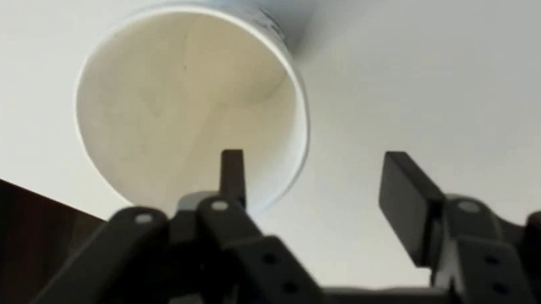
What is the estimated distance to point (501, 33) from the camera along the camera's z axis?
0.863ft

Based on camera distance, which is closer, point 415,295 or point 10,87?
point 415,295

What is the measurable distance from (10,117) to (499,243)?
0.309 metres

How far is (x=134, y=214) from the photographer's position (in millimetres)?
116

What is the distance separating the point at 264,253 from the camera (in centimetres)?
9.9

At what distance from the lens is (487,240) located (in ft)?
0.358

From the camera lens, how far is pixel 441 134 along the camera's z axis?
290 millimetres

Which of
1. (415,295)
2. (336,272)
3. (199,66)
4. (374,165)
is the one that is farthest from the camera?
(336,272)

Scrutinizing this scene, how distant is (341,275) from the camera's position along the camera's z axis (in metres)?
0.341

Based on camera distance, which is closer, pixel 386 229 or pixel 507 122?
pixel 507 122

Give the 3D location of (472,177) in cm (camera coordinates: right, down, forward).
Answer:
(11.7, 1.5, 30.0)

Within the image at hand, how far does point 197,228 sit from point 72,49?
0.214 meters

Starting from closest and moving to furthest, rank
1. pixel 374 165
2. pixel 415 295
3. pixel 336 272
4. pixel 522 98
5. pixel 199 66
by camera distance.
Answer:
pixel 415 295 < pixel 199 66 < pixel 522 98 < pixel 374 165 < pixel 336 272

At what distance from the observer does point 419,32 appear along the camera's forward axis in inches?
10.49

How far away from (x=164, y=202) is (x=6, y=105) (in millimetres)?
206

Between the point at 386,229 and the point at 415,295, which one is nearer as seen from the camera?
the point at 415,295

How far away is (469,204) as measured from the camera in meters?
0.133

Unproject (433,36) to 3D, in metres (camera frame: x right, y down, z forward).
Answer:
(0.086, -0.062, 0.267)

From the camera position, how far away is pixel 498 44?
0.871 feet

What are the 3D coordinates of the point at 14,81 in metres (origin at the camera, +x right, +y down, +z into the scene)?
(-0.168, -0.046, 0.304)

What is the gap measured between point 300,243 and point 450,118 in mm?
124

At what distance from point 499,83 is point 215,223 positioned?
214 mm

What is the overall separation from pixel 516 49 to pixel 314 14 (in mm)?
106
